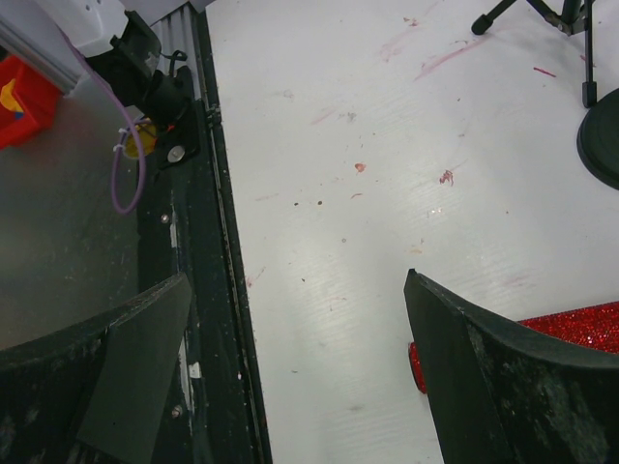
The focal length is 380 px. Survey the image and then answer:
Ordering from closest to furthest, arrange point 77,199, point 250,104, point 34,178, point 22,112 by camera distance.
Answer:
point 250,104 < point 77,199 < point 34,178 < point 22,112

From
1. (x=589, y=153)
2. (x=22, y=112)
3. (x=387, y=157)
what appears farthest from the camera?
(x=22, y=112)

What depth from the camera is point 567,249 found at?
30.3cm

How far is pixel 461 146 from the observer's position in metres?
0.377

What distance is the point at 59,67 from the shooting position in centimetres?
73.4

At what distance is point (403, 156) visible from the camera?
1.307 ft

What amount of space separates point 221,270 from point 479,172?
289 millimetres

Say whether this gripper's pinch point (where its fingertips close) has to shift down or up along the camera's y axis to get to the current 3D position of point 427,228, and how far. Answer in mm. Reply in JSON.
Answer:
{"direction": "up", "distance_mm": 25}

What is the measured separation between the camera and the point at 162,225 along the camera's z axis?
0.496 metres

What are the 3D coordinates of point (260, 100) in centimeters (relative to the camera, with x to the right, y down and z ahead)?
(-7.1, -18.6, 52.4)

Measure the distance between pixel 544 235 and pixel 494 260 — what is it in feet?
0.146

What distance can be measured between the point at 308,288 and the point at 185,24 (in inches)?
23.13

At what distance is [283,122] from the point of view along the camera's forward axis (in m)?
0.489

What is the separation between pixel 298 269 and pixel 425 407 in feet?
0.568

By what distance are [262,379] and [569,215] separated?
0.307 m

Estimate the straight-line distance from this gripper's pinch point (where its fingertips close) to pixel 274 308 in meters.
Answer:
0.245

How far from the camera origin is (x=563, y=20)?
1.187 feet

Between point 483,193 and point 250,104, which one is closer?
point 483,193

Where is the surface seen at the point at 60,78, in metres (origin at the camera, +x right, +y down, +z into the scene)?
(-0.499, -0.308, 0.744)

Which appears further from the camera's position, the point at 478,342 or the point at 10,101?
the point at 10,101

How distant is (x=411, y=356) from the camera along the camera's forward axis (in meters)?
0.300

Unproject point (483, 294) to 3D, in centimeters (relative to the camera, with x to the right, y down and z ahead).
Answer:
(14.2, 5.0, 31.5)

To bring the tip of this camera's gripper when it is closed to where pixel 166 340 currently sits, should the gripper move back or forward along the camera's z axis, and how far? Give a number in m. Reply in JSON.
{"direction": "back", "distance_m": 0.024}

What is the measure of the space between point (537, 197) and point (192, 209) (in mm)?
386

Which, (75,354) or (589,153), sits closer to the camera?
(75,354)

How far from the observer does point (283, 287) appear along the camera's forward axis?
391mm

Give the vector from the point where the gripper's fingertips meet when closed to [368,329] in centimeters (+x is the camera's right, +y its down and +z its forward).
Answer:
(5.7, 6.5, 19.1)
